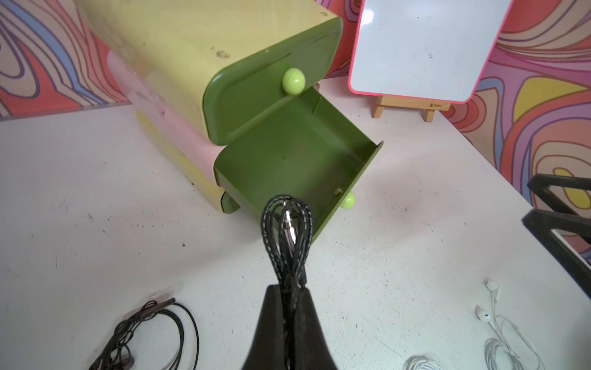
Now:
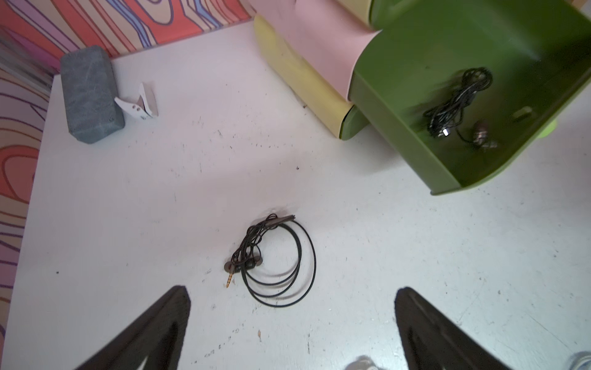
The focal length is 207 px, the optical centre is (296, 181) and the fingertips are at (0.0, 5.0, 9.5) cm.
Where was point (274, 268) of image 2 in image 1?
[151, 365]
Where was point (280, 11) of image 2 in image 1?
[153, 115]
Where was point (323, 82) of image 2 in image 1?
[199, 170]
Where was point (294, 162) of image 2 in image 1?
[180, 239]
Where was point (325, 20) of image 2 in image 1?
[188, 131]
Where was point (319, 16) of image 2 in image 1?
[183, 127]
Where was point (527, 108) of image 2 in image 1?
[339, 189]
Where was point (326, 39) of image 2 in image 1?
[190, 144]
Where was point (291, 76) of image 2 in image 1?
[175, 159]
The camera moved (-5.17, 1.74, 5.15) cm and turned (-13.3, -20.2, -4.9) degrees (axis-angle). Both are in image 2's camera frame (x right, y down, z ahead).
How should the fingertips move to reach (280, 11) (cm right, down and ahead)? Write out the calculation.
Same point in image 1: (153, 115)
Lens distortion: small, but non-square pixels can throw off triangulation
Estimated depth ≈ 20.8 cm
Right of the camera ≈ -1.7 cm
Down from the camera ≈ -16.0 cm
From the fingertips = (right, down, depth) − fingertips = (-1.7, -16.0, 20.8) − (0.0, 5.0, 9.5) = (-1.7, -21.0, 11.3) cm
Is that point where the fingertips would close? no
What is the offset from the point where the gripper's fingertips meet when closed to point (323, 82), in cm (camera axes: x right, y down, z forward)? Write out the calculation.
Same point in image 1: (199, 170)
Lens distortion: small
Without the rotation = (199, 170) rotated by (13.3, 20.2, 4.9) degrees = (279, 118)
Disparity in x = 279 − 323 = -44 px
Pixels from centre = 279 − 296 = -17 px
Depth = (focal length × move right − pixels from centre × move ahead) / disparity = (207 × (-5.17) − (-17) × 5.15) / (-44) = (-1070.19 − (-87.55)) / (-44) = -982.64 / (-44) = 22.3 cm
Right of the camera ≈ 2.9 cm
Down from the camera ≈ -10.0 cm
From the fingertips = (right, down, depth) − fingertips = (2.9, -10.0, 22.3) − (0.0, 5.0, 9.5) = (2.9, -15.0, 12.8) cm
Is that point where the fingertips would close? no
